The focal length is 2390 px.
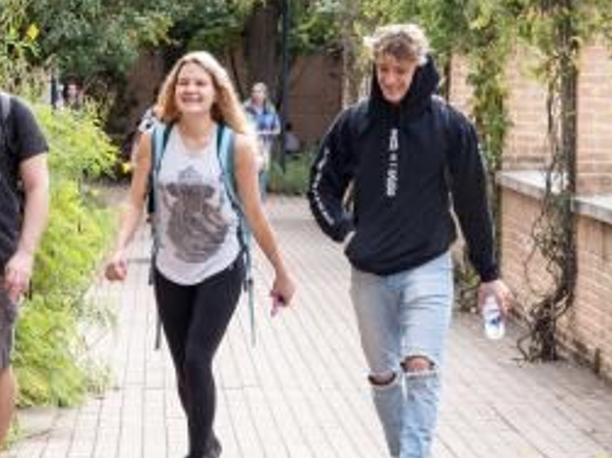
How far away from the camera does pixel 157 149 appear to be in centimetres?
906

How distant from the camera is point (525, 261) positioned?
17167 mm

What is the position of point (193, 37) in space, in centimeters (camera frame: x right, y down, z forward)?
(-160, -272, 3395)

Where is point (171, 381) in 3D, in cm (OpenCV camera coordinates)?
(-76, 86, 1355)

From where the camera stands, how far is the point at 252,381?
1360 centimetres

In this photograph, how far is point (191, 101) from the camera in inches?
353

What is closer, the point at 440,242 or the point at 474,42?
the point at 440,242

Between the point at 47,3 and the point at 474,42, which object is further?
the point at 47,3

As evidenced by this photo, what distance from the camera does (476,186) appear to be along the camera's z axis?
8.69 m

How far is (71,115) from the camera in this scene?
12.8 meters

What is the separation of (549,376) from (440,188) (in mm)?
5706

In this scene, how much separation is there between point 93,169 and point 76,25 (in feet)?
44.9

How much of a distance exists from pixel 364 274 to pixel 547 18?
4.55 meters

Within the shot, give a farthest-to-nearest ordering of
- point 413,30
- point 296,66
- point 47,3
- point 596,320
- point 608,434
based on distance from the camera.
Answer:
point 296,66, point 47,3, point 596,320, point 608,434, point 413,30

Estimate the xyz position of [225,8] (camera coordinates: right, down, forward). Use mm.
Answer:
(-1030, -2824, 30557)

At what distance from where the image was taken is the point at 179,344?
9063 millimetres

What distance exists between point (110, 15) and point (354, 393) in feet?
49.2

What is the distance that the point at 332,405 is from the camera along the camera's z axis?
1246 cm

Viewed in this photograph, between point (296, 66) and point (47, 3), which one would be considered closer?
point (47, 3)

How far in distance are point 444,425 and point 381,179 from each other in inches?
127

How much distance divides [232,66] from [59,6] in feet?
50.4

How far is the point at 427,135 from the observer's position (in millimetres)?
8703

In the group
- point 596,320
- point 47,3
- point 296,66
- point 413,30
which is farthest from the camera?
point 296,66
